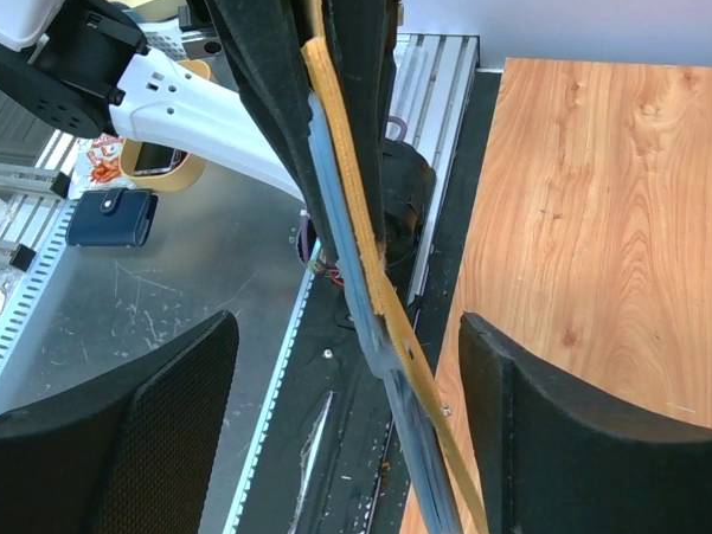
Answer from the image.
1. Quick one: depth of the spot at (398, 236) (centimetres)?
44.0
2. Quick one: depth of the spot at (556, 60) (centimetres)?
60.5
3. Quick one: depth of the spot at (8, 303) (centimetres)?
64.6
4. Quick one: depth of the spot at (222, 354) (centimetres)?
13.2
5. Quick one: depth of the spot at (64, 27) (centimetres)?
35.9
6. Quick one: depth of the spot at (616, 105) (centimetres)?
56.0
